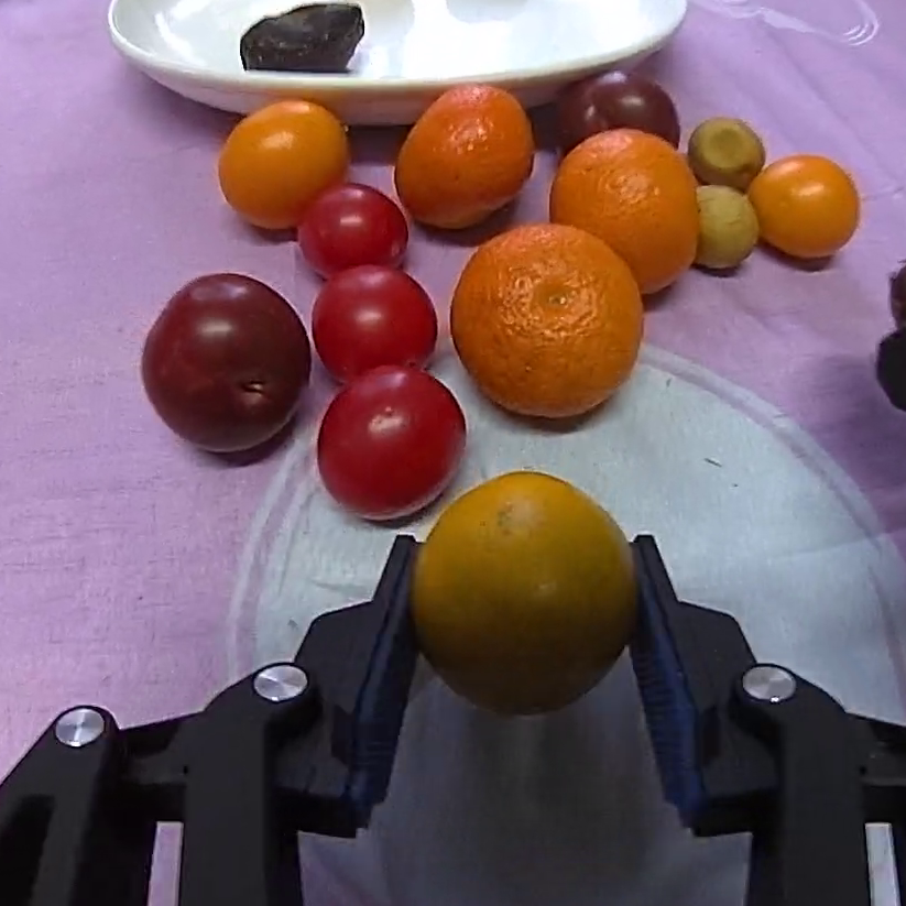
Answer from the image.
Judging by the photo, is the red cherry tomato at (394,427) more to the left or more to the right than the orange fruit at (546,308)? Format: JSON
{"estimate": "left"}

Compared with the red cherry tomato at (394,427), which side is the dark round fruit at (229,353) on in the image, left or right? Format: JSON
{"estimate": "left"}

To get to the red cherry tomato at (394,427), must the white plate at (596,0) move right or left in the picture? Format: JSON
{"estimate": "left"}

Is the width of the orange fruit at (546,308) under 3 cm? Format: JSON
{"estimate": false}

